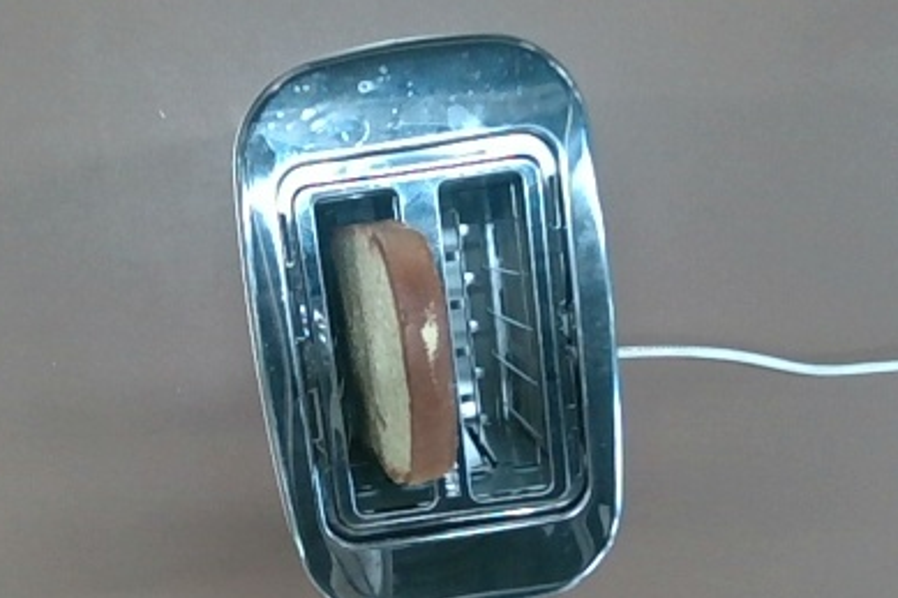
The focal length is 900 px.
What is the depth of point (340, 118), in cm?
36.1
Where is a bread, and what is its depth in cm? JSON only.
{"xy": [395, 345], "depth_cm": 33.3}
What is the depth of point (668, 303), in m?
0.557
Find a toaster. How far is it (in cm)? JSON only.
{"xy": [430, 118], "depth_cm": 36.0}
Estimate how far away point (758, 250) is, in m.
0.551
